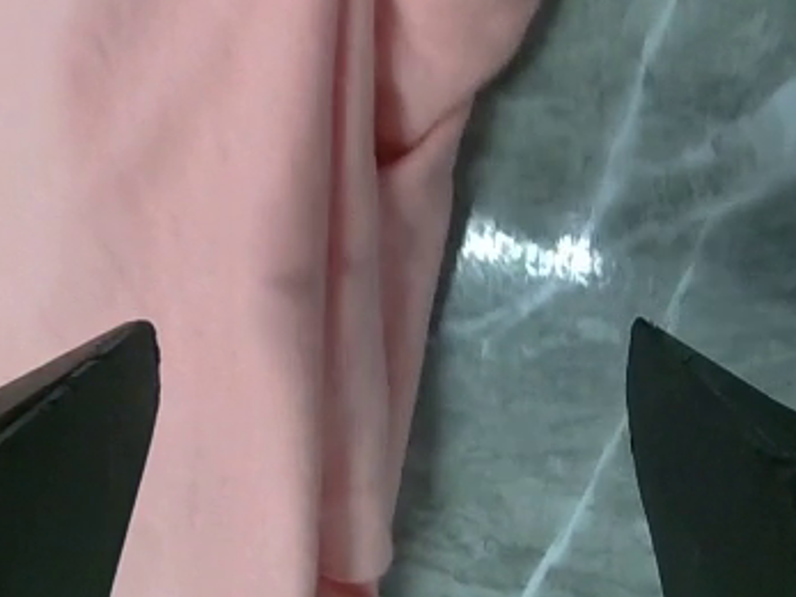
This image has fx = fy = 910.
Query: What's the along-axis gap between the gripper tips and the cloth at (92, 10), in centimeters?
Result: Close to 7.1 cm.
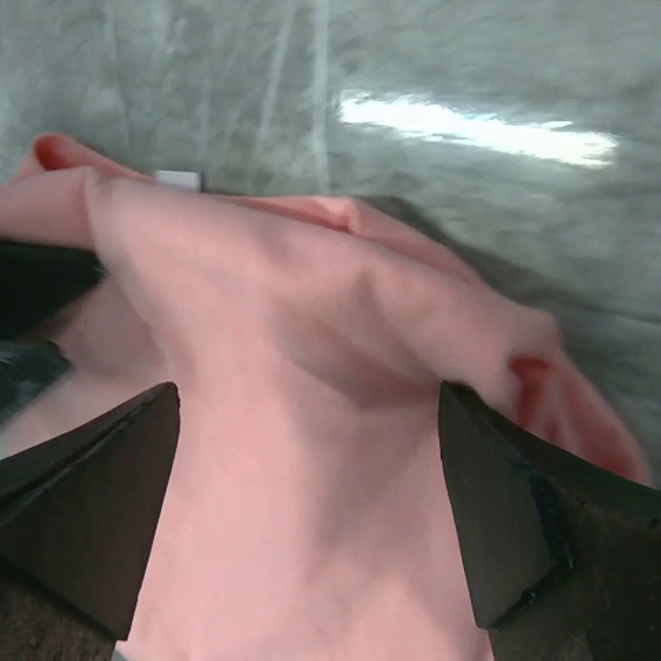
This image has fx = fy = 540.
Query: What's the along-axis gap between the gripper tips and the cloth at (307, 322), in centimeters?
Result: Close to 1.8 cm.
